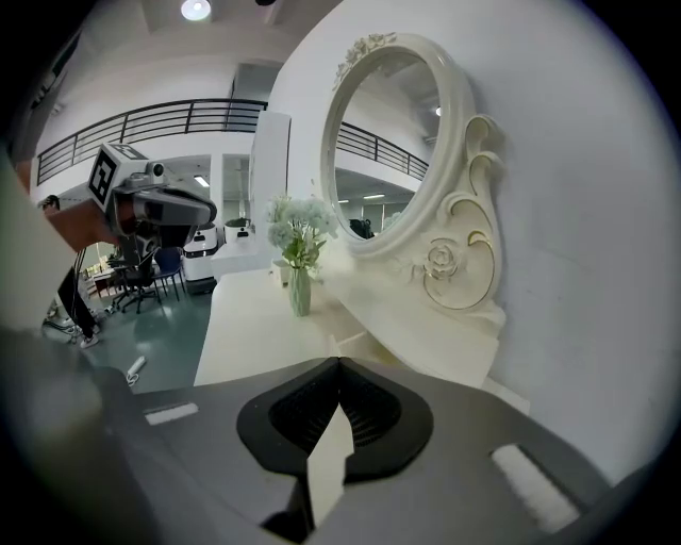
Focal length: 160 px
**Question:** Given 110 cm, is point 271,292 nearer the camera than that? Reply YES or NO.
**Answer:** YES

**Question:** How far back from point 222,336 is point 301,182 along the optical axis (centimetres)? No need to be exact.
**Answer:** 57 cm

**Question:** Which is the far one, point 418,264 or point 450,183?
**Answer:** Point 418,264

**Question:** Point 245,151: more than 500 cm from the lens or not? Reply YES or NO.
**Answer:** NO

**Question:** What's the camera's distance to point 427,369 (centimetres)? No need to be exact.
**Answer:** 15 cm

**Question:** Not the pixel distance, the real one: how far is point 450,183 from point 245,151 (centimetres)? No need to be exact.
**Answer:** 366 cm

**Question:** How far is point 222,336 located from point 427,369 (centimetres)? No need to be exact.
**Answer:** 39 cm

